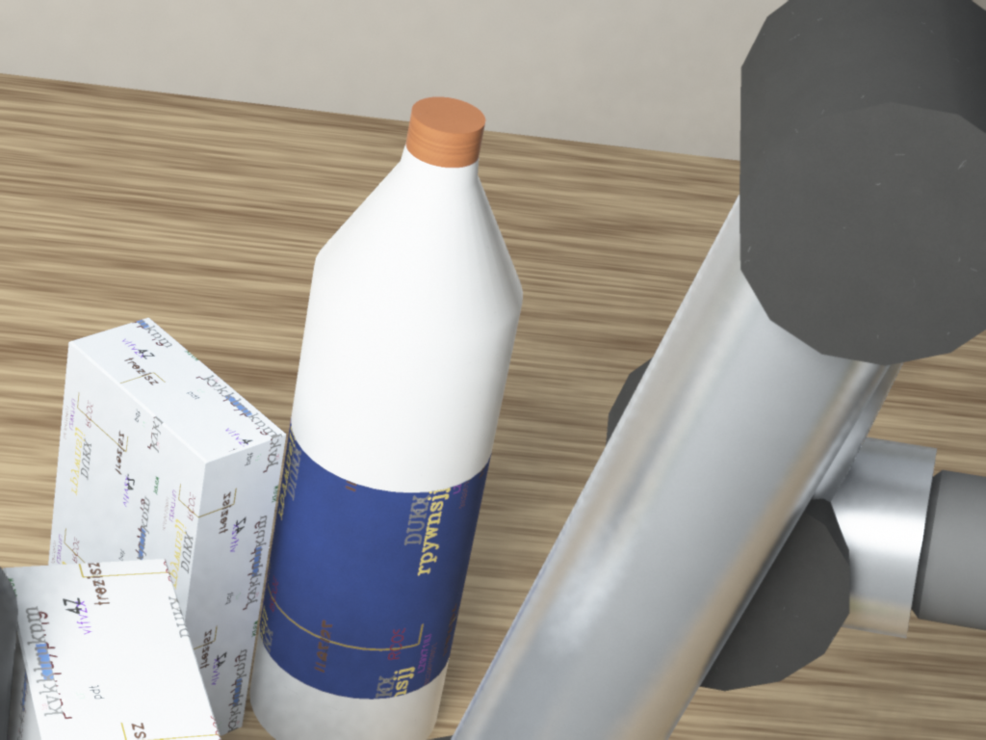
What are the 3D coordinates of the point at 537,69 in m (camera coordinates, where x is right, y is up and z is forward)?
(0.029, 0.194, 1.670)

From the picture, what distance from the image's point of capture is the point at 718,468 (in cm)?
81.5

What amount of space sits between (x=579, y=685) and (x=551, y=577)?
0.123ft

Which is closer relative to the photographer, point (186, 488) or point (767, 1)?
point (186, 488)

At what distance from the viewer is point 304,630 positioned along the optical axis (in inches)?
44.62

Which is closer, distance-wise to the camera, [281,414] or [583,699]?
[583,699]

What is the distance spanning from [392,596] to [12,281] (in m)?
0.430

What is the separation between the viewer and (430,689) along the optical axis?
1.167 metres

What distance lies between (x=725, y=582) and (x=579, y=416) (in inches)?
23.29

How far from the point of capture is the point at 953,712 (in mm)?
1271

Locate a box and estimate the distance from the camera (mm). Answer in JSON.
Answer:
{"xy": [170, 489], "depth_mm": 1085}

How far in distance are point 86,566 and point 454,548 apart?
233 millimetres

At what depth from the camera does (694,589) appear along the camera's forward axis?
84.1cm

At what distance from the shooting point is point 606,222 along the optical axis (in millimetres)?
1618

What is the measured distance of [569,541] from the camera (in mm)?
865

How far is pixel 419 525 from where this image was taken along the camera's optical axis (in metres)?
1.095

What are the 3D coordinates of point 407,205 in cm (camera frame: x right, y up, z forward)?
(-3.4, 6.6, 103.7)

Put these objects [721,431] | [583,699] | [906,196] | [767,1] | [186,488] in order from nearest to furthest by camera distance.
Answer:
1. [906,196]
2. [721,431]
3. [583,699]
4. [186,488]
5. [767,1]
